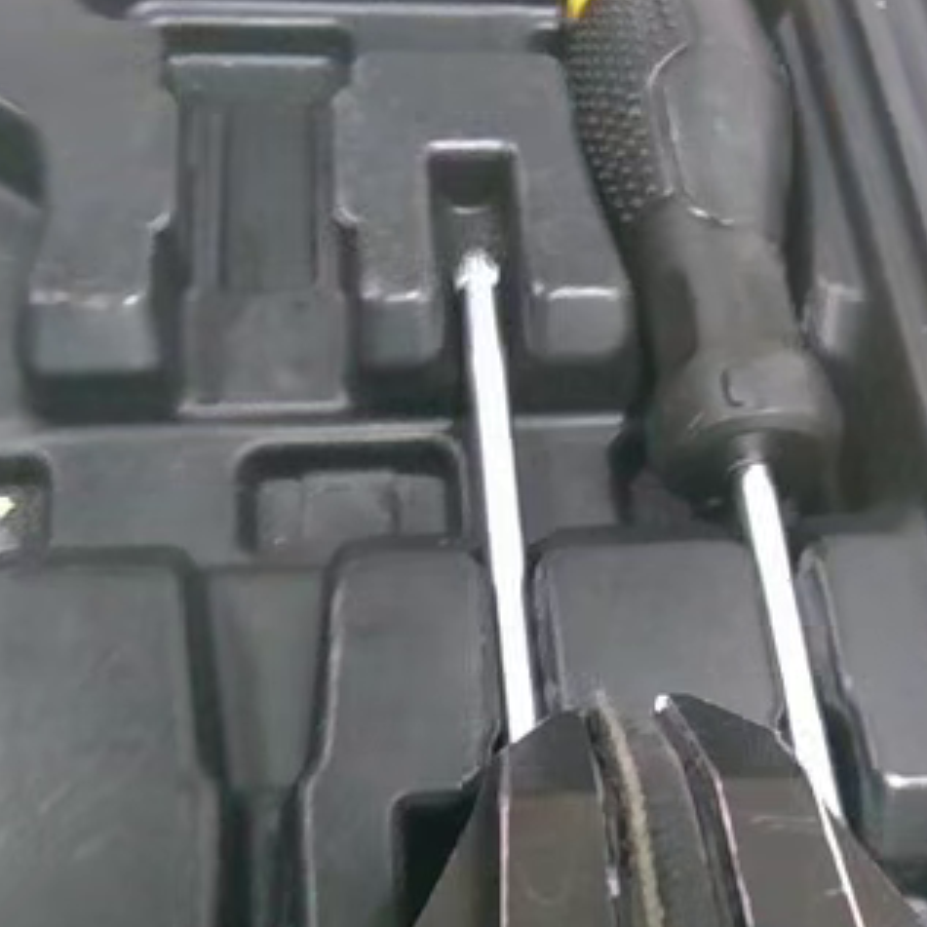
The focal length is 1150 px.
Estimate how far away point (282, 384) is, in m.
0.124
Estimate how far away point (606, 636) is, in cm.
10.4
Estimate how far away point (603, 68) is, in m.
0.131
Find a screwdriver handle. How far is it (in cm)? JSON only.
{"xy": [676, 77], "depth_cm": 12.7}
